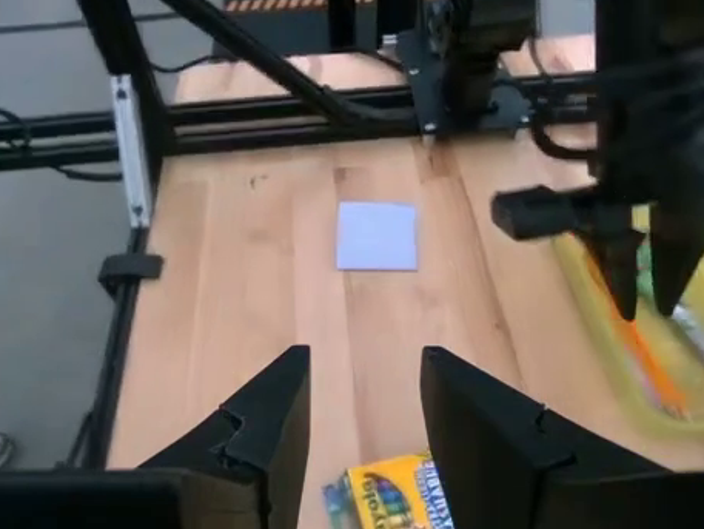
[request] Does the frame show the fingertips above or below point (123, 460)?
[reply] In the frame, the fingertips are above point (123, 460).
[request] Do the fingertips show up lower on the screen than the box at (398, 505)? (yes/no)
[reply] No.
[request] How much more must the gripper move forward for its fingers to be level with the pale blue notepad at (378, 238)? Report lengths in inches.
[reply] 15.2 in more.
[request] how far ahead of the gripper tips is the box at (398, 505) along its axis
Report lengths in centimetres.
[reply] Approximately 16.7 cm.
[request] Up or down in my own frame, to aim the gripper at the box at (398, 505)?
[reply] In the tool frame, the vertical direction toward the box at (398, 505) is down.
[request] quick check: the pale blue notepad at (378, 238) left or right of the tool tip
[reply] Right for the pale blue notepad at (378, 238).
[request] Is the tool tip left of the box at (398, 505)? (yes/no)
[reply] Yes.
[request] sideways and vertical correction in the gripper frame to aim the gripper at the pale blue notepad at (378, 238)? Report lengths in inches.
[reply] Move the gripper 1.7 in to the right and 3.2 in down.
